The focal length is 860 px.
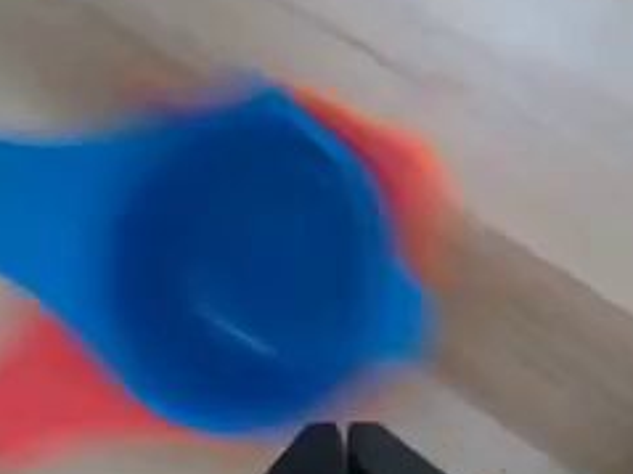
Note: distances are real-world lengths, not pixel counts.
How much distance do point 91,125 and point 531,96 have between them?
0.12 m

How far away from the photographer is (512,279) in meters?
0.23

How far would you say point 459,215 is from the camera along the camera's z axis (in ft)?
0.77

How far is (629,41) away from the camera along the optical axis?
0.23 meters

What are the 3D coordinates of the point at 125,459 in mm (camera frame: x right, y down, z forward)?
(-58, 67, 252)

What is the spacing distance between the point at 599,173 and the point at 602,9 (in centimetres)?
4.1

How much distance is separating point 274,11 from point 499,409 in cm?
12.6

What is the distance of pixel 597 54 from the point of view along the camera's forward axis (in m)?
0.23

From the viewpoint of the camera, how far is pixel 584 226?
0.747 ft

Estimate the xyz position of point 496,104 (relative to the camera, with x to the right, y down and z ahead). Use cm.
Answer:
(4.7, -3.4, 23.3)

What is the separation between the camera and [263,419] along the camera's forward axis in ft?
0.73

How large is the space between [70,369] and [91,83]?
8.6 cm

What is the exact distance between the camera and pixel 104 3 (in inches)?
10.12

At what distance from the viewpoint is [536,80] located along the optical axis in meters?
0.23

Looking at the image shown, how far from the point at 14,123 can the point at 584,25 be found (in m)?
0.17

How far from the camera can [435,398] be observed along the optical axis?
23.4 cm

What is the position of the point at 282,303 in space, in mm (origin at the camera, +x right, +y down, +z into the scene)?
(-10, 18, 233)
